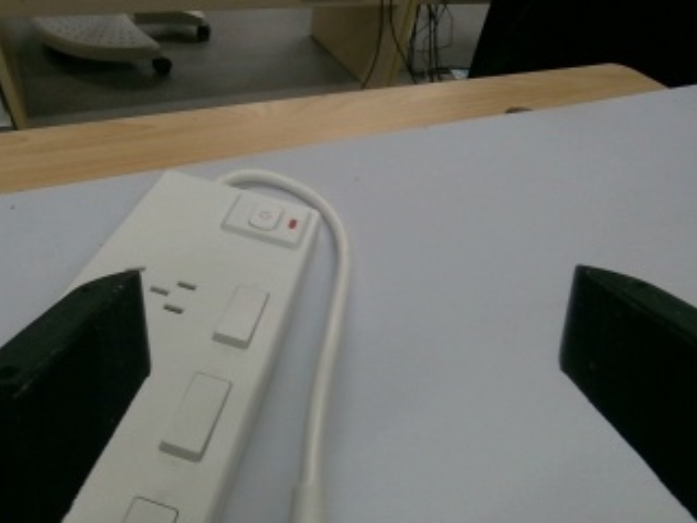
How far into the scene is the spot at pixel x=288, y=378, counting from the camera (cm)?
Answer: Approximately 19.9 centimetres
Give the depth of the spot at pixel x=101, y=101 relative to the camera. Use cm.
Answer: Approximately 139.1 centimetres
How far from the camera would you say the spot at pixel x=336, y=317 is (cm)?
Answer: Approximately 20.0 centimetres
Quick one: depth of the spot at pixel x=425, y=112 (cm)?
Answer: Approximately 43.3 centimetres
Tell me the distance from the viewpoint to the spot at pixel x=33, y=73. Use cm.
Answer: Approximately 142.8 centimetres
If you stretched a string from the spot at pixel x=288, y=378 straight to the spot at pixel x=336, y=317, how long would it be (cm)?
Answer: Approximately 3.3 centimetres
